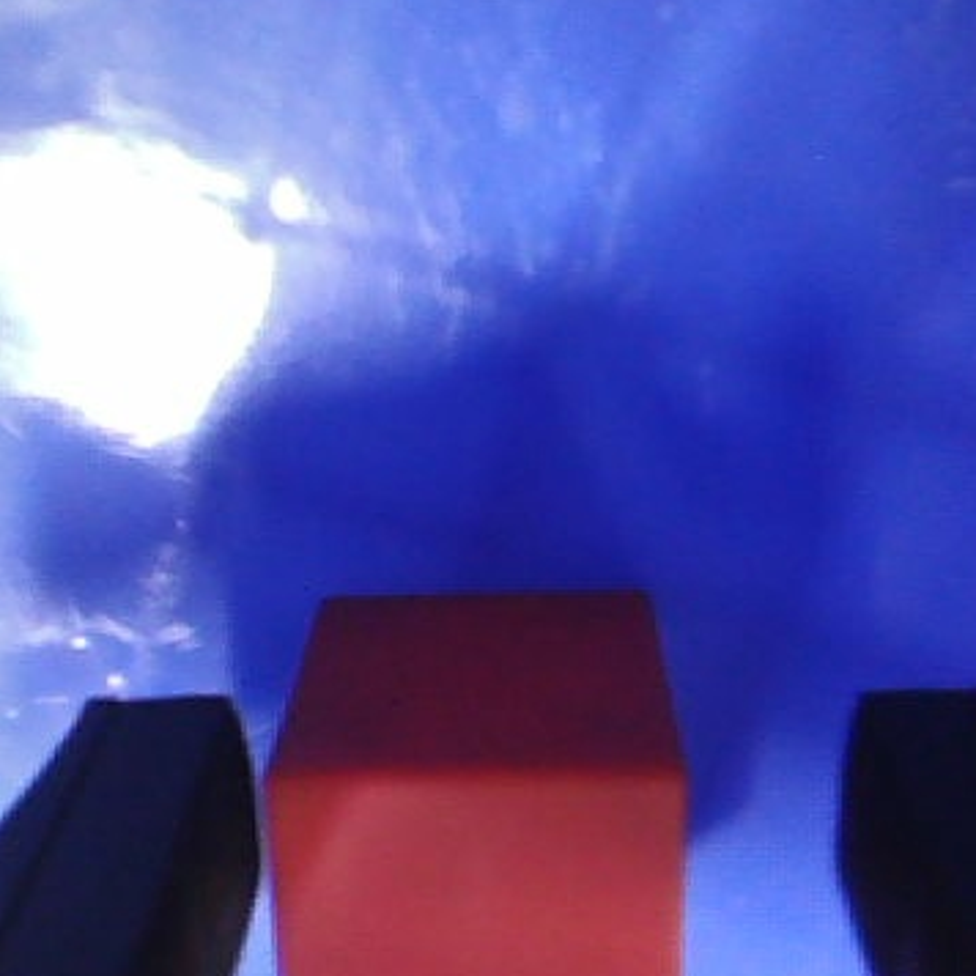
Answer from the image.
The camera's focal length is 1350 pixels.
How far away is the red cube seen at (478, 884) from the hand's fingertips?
11 mm
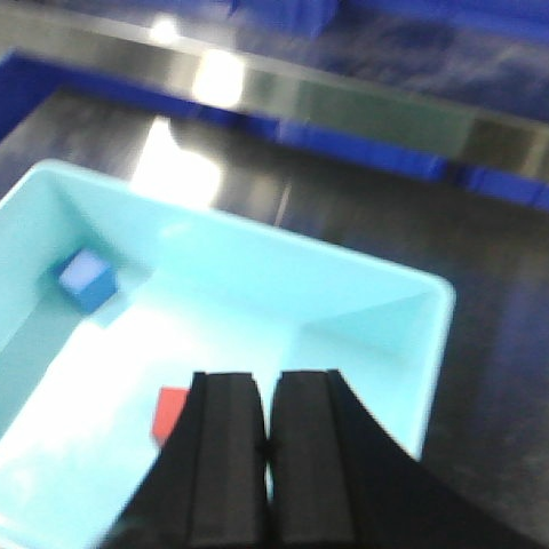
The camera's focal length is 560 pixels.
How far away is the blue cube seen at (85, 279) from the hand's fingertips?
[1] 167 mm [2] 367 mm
2
